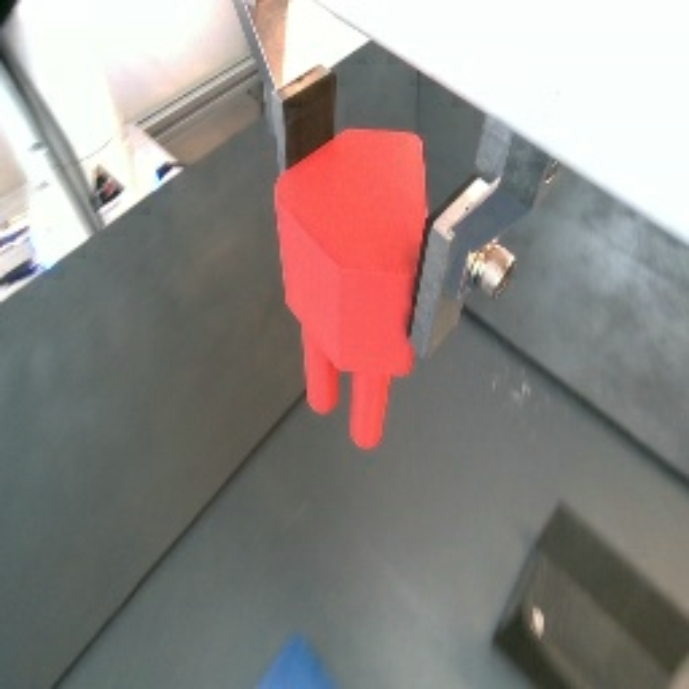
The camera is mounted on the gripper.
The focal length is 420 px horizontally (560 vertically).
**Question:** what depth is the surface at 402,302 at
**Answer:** It's roughly 13.0 centimetres from the lens.

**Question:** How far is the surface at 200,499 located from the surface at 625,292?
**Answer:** Somewhere around 46.1 centimetres.

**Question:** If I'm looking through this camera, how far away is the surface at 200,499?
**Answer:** Depth: 40.3 centimetres.

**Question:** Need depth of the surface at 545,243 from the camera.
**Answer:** The camera is 47.5 centimetres from the surface at 545,243.

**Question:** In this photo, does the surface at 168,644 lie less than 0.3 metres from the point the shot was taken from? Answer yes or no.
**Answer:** No.

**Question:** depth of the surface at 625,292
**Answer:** That's 43.7 centimetres.

